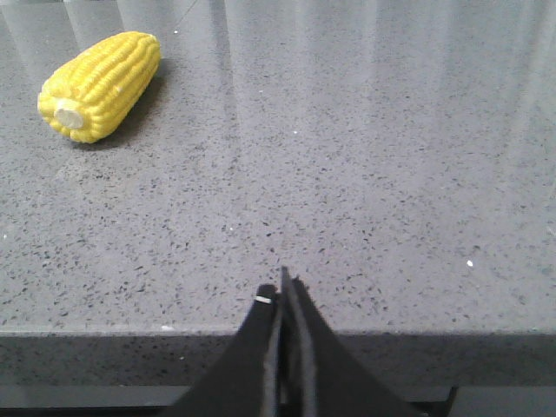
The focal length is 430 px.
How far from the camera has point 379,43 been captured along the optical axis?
445 mm

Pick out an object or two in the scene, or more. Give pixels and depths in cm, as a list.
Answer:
- bright yellow corn cob (101, 85): 27.5 cm

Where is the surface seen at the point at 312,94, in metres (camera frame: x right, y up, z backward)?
(0.030, 0.084, -0.347)

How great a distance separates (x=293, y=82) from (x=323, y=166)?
5.44 inches

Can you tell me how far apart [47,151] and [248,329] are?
255 mm

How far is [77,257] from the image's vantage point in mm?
203

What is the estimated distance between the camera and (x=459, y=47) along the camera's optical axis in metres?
0.423

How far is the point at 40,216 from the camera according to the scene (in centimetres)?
23.0

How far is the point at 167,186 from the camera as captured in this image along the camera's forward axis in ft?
0.816

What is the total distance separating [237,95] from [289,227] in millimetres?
175

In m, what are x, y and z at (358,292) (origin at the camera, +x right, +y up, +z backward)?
(0.035, -0.039, -0.178)

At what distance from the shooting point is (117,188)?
249 millimetres

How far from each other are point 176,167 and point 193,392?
0.209 meters

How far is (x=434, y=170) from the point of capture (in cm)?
24.9

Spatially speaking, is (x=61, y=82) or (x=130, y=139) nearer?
(x=61, y=82)

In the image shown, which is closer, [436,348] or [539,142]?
[436,348]

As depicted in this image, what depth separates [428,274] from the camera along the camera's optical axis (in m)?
0.185

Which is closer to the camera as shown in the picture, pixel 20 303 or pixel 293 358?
pixel 293 358
